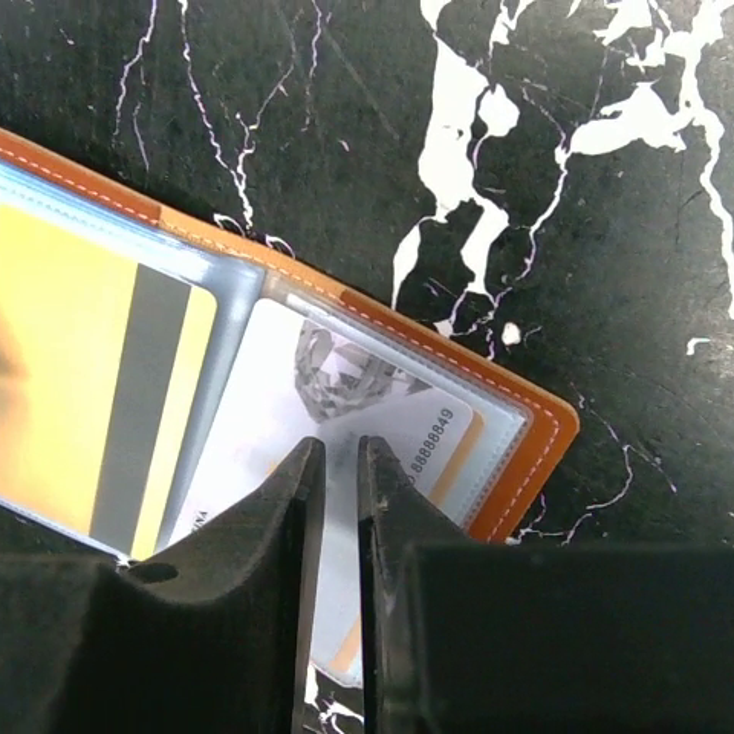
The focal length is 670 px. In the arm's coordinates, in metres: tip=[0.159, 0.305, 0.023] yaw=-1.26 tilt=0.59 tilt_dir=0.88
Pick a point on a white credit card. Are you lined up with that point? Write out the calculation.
White credit card: at (311, 389)
Spot straight below the gripper: (341, 447)
Error right in the picture ≈ -0.007 m
Error up in the picture ≈ 0.014 m
Picture right, in the arm's axes = (cos(yaw), sin(yaw)) = (cos(-1.26), sin(-1.26)) = (0.306, -0.952)
Picture up, in the arm's axes = (-sin(yaw), cos(yaw)) = (0.952, 0.306)
Move = error right × picture right + error up × picture up = -0.007 × (0.306, -0.952) + 0.014 × (0.952, 0.306) = (0.011, 0.011) m
Target = tip + move = (0.159, 0.305) + (0.011, 0.011) = (0.170, 0.316) m
Distance to move = √(0.011² + 0.011²) = 0.016 m
Lined up (within 0.02 m)? 0.016 < 0.02, so yes
